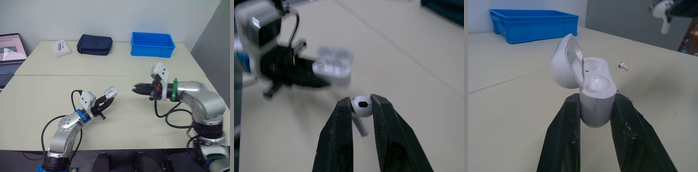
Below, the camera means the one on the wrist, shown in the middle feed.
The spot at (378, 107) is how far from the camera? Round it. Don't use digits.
three inches
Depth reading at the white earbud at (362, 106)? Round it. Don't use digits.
four inches
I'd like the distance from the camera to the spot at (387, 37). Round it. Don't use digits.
fifteen inches
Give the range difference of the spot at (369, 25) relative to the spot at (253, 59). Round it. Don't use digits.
ten inches
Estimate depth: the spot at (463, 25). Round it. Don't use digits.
sixteen inches
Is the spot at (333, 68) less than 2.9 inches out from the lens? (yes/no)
no
